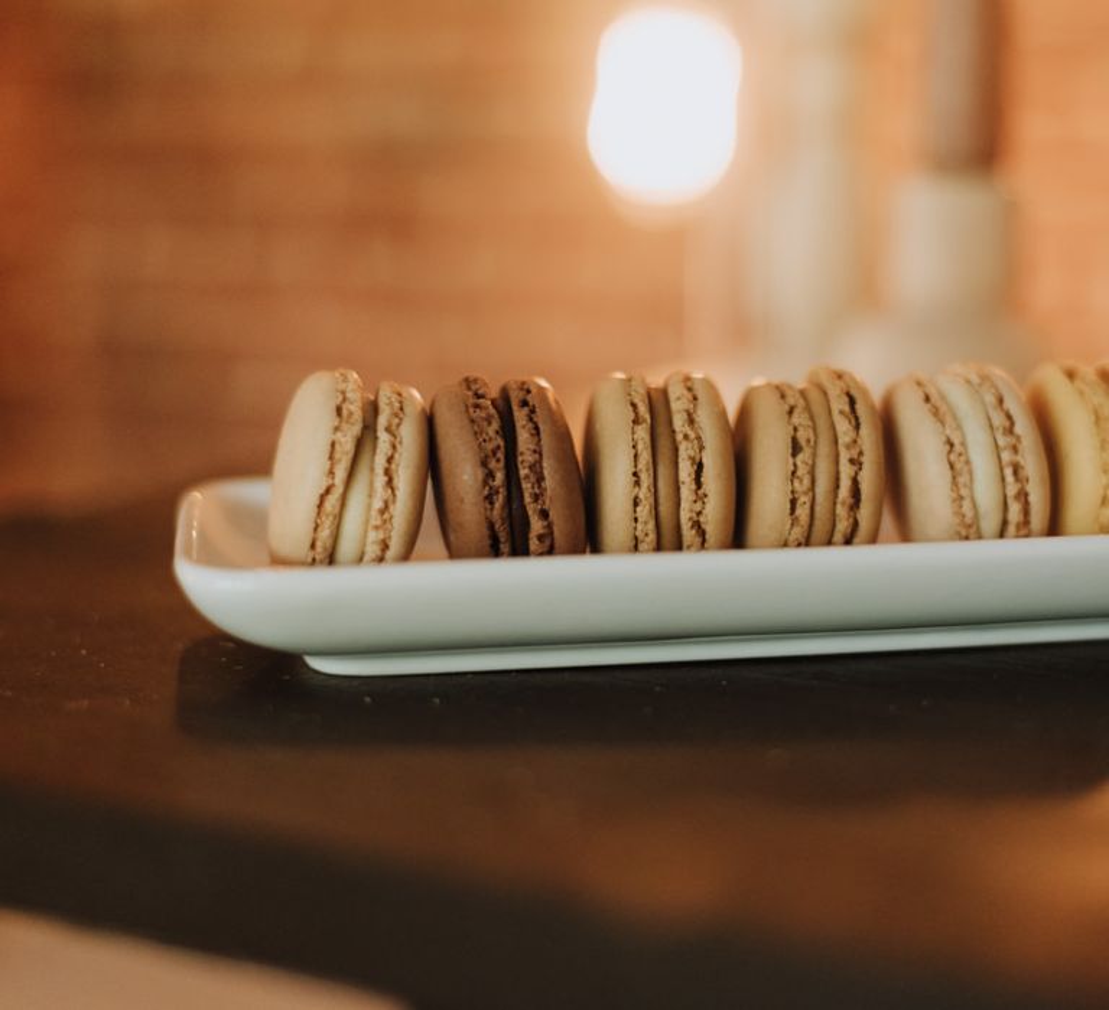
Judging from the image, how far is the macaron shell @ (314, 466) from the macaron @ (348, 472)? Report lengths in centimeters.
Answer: 0.8
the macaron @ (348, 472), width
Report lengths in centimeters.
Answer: 4.2
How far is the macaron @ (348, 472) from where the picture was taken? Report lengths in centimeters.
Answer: 44.9
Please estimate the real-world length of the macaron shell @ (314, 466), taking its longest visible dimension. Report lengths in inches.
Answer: 1.8
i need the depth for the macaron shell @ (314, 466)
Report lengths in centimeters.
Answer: 44.9
